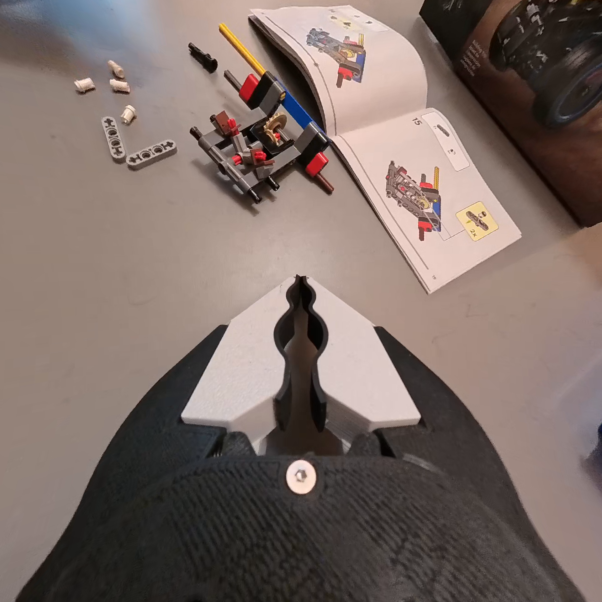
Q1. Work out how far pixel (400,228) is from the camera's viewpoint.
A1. 17.8 centimeters

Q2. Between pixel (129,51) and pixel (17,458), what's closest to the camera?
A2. pixel (17,458)

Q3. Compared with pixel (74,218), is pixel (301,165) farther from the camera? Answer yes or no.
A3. yes

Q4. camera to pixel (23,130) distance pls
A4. 14.8 centimeters

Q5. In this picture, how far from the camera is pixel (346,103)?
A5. 18.5 centimeters

